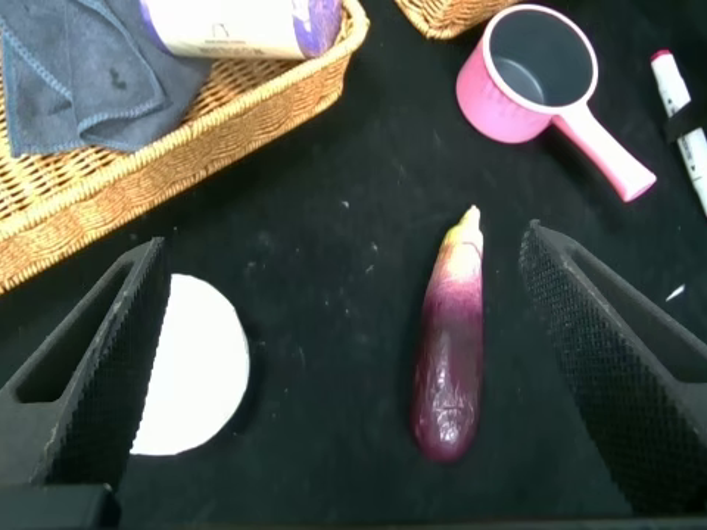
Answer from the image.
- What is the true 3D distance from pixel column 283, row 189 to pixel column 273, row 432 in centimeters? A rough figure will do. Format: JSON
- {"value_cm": 16}
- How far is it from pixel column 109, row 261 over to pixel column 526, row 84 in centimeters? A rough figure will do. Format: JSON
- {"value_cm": 33}
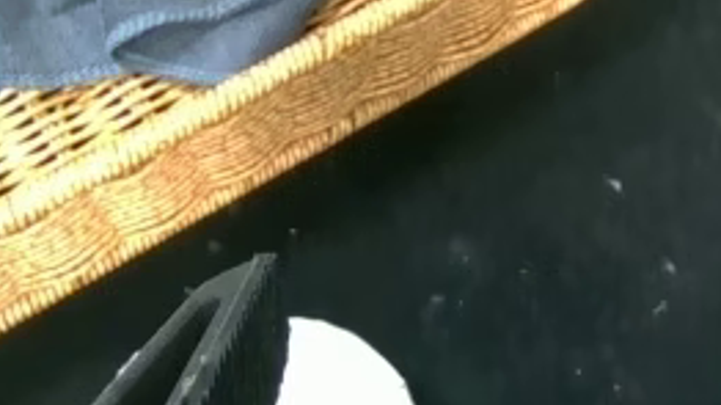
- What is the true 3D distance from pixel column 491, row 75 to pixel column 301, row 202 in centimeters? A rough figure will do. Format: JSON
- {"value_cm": 9}
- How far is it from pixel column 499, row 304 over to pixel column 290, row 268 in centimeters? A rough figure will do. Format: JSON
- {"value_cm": 7}
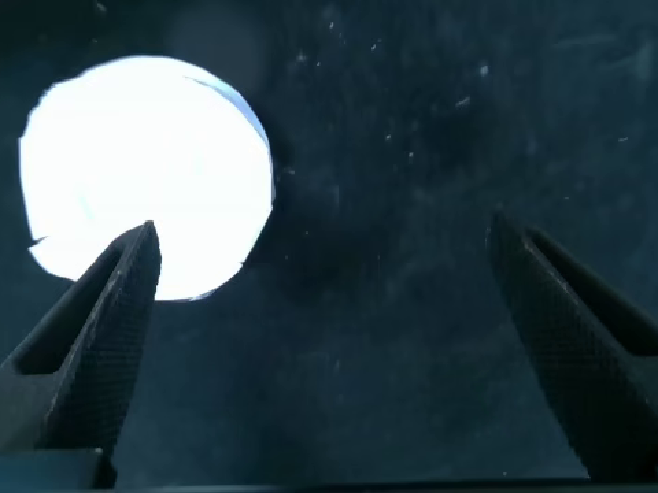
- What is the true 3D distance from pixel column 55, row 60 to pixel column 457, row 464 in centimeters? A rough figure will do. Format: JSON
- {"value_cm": 35}
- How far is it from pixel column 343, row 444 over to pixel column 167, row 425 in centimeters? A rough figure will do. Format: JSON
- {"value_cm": 12}
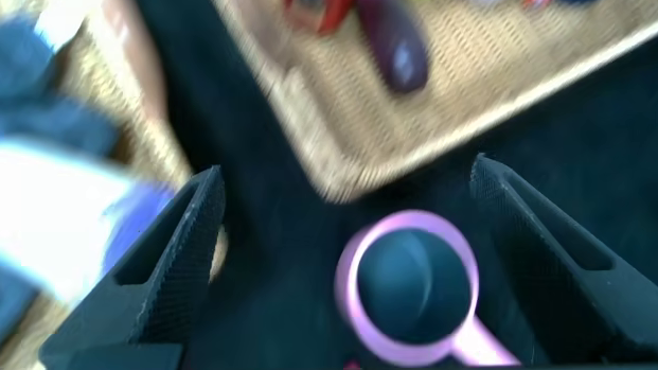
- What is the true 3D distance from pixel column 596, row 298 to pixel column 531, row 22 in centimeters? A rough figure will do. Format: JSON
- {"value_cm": 36}
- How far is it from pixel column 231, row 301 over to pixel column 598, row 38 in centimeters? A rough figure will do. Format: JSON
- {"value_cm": 43}
